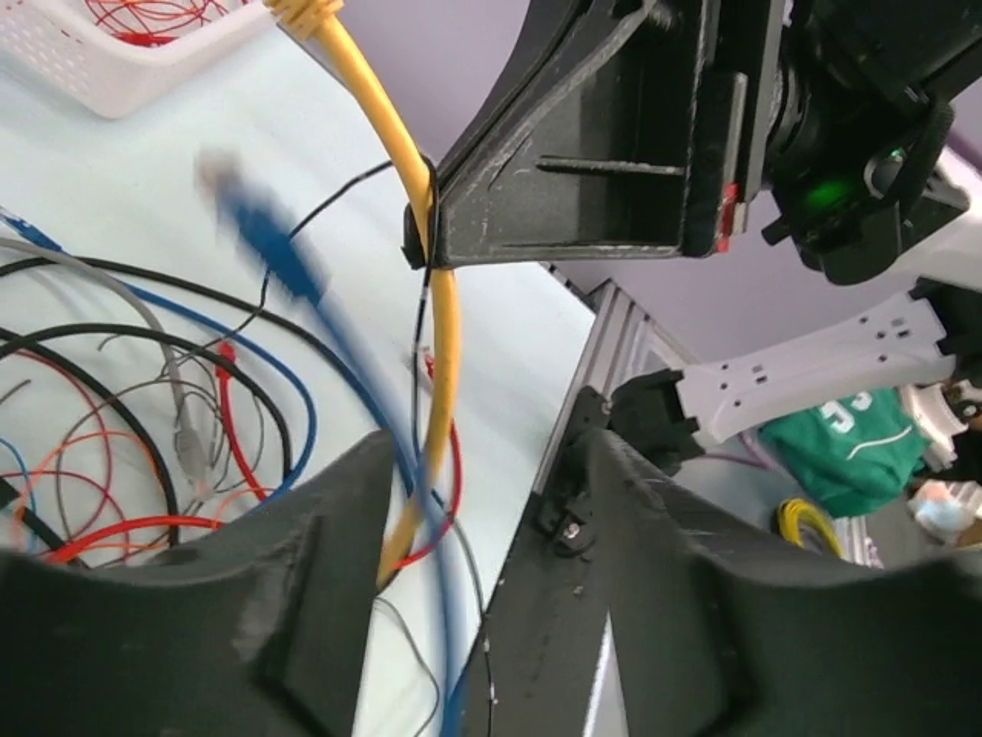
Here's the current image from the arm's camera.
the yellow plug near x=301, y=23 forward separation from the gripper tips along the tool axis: 1.7 inches
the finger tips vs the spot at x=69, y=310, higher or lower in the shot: lower
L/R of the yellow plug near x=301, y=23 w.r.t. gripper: left
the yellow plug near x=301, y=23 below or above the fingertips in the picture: above
